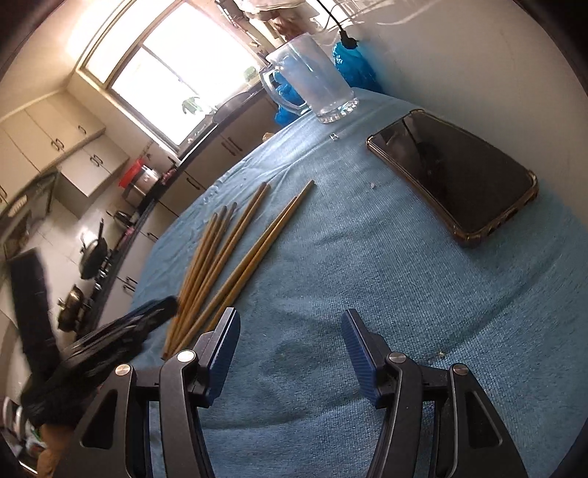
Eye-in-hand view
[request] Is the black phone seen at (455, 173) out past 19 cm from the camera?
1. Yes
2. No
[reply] 2
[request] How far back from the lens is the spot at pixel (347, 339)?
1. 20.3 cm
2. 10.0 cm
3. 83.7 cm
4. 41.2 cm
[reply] 2
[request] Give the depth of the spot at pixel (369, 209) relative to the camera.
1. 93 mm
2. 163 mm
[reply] 2
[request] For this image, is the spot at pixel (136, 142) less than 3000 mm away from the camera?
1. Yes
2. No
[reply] 1
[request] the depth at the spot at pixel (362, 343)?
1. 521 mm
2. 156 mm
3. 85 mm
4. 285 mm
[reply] 3
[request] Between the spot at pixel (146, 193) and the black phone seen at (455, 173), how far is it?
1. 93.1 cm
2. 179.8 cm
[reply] 2
